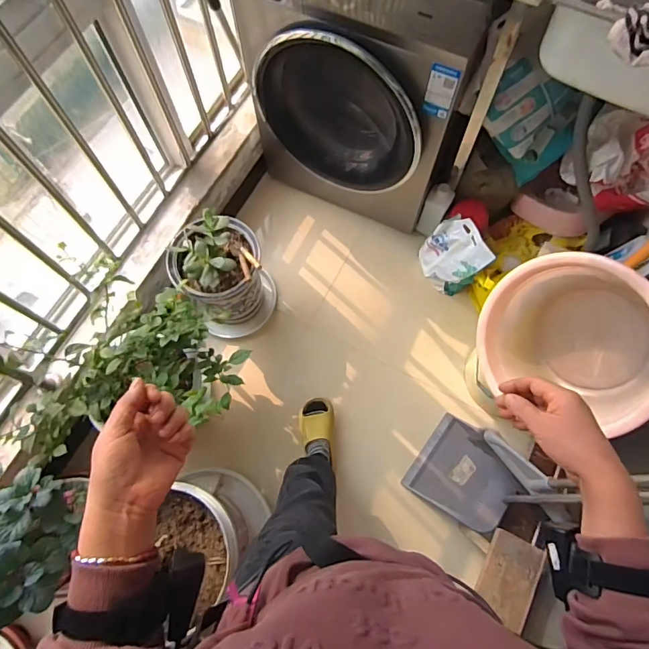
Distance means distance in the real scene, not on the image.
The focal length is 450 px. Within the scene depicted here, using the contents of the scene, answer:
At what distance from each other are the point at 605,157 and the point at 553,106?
18.2 cm

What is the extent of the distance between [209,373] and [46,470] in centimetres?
40.3

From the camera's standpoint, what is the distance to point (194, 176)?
140.2 cm

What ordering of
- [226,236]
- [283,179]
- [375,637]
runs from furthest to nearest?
[283,179]
[226,236]
[375,637]

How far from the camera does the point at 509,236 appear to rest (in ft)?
4.745

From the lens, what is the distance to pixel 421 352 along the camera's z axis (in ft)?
4.712

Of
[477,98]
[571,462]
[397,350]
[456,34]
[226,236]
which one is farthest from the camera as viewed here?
[397,350]

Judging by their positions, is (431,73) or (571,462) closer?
(571,462)

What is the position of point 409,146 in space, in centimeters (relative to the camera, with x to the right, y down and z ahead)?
(21.7, -45.2, 114.1)

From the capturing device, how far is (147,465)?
41.9cm

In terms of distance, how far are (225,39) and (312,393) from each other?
105.0 cm

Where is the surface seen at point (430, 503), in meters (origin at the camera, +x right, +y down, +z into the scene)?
(0.305, 0.512, 1.286)

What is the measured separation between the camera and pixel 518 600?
1.011m

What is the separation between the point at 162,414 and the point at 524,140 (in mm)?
1163

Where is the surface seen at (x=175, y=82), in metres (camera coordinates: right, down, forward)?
(-0.415, -0.674, 1.247)

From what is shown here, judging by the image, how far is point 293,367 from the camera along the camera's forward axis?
4.787ft

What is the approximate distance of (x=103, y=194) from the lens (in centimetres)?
121.2

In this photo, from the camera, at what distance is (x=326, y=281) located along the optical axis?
152.5 centimetres

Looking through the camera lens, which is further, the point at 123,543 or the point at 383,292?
the point at 383,292

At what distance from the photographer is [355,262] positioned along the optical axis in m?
1.536

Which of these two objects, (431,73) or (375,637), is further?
(431,73)

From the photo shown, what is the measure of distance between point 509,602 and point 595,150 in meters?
1.110

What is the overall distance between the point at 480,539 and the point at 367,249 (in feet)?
3.098
